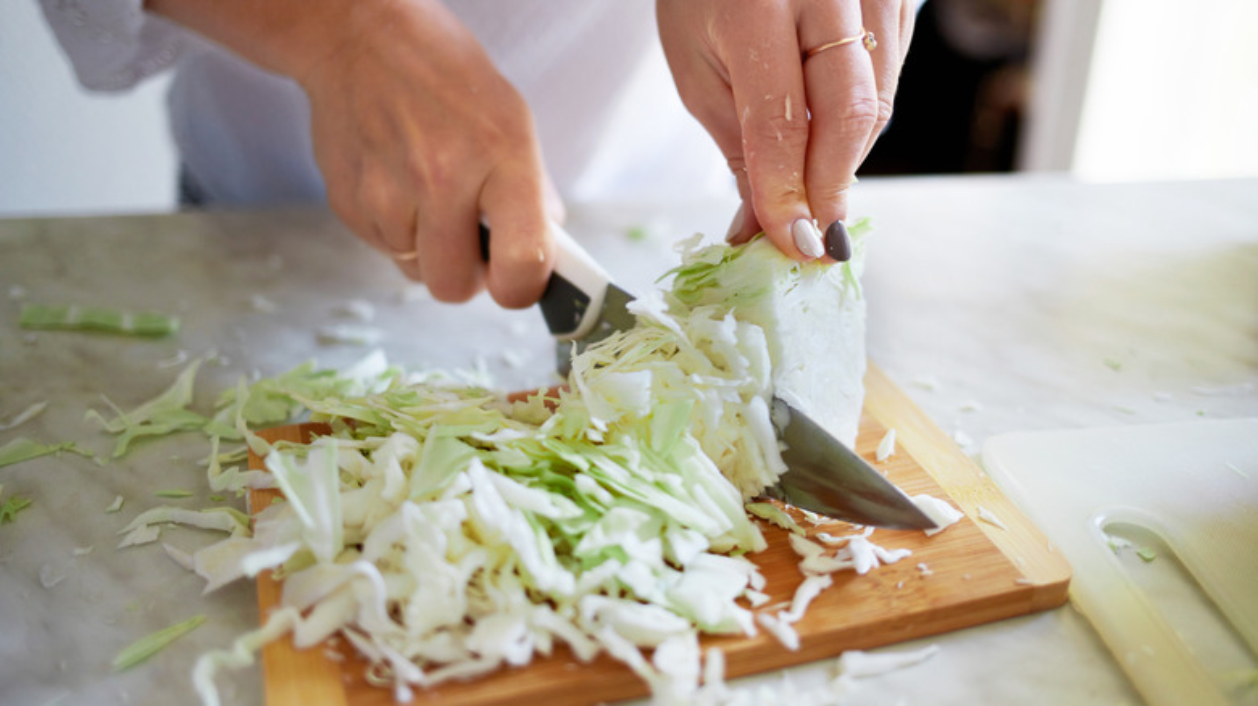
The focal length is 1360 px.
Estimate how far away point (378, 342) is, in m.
0.77
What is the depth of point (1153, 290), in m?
0.86
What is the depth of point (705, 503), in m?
0.56
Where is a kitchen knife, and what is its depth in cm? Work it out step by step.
Pixel: (800, 437)
Endpoints: (481, 228), (933, 527)
Size in the image = √((933 - 481)² + (527 - 228)²) = 542 px
Physical size ≈ 23.0 cm
Depth = focal length × physical size / size in the image = 1360 × 23.0 / 542 = 57.7 cm
